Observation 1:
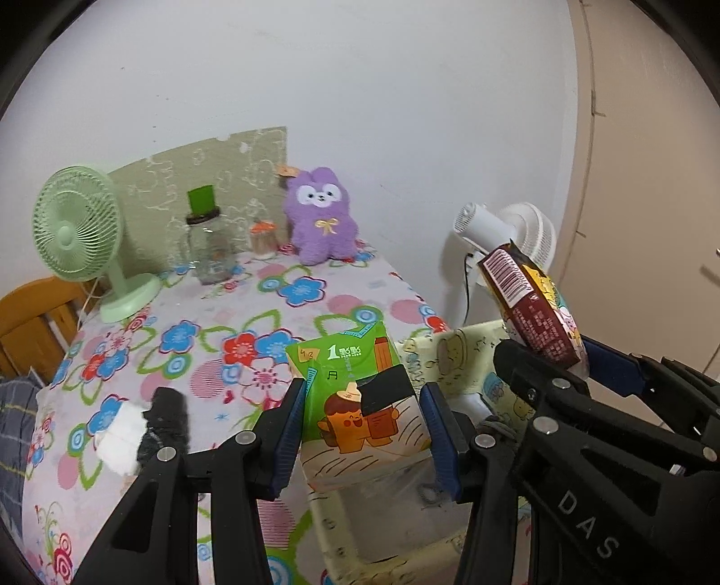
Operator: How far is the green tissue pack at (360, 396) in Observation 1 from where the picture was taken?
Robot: 4.4 in
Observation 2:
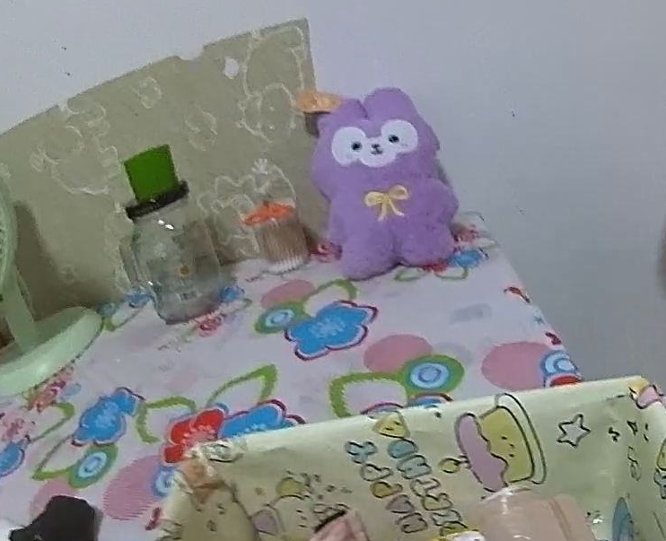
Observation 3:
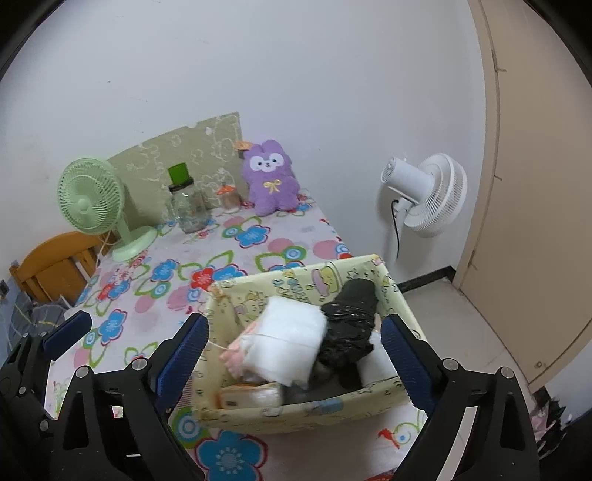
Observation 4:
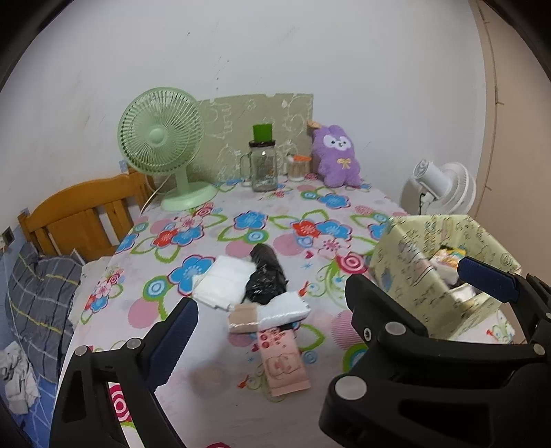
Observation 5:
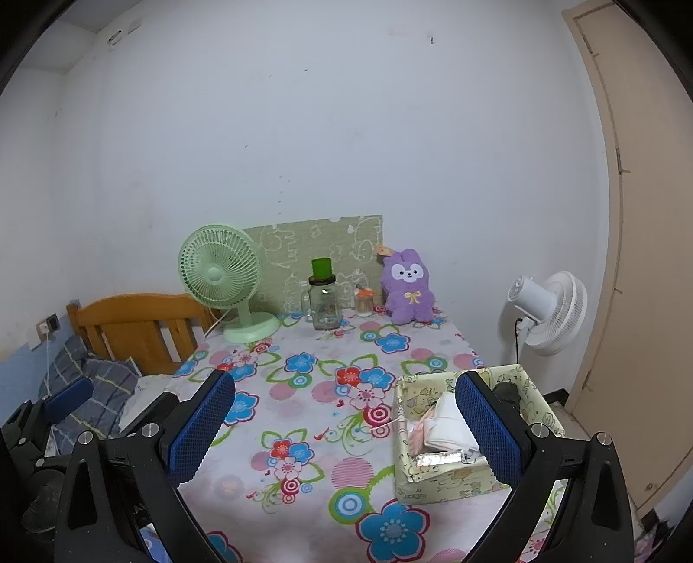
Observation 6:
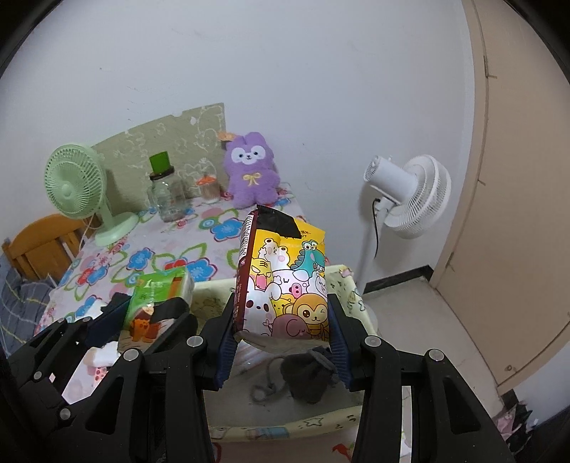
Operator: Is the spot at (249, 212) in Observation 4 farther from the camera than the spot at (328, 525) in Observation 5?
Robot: yep
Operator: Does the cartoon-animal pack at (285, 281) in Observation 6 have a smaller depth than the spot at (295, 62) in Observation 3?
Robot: yep
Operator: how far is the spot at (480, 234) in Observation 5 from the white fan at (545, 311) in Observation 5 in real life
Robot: 12.9 in
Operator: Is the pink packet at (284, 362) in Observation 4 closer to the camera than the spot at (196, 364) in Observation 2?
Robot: yep
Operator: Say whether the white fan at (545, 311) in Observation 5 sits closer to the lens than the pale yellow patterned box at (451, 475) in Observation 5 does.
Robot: nope
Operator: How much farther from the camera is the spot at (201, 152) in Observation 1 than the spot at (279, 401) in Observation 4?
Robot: 11.0 in
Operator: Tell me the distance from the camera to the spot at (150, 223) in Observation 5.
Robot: 28.7 in
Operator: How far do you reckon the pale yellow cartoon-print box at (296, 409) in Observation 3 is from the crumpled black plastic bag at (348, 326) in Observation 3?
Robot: 3.6 in
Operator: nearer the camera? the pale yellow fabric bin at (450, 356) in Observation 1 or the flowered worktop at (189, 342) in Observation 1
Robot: the pale yellow fabric bin
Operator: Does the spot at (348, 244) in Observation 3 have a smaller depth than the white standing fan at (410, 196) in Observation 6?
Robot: nope
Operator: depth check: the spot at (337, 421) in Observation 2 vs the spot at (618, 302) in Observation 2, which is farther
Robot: the spot at (618, 302) in Observation 2
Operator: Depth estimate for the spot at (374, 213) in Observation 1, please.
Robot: 26.7 in
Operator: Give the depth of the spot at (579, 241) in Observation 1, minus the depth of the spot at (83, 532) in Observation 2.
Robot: 20.0 in
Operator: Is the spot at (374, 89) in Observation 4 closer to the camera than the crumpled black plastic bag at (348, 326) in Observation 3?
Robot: nope
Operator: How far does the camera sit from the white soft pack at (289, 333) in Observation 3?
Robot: 8.0 in
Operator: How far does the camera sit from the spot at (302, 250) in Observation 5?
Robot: 30.9 in
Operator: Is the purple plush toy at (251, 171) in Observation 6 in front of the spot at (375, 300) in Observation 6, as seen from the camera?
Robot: yep
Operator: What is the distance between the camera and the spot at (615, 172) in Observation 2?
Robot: 26.3 in
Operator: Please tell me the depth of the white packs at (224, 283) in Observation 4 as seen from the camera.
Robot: 10.6 in
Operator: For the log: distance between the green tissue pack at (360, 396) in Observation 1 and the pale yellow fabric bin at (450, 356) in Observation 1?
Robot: 5.5 in
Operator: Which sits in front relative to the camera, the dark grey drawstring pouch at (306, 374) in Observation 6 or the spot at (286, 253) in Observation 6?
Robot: the spot at (286, 253) in Observation 6
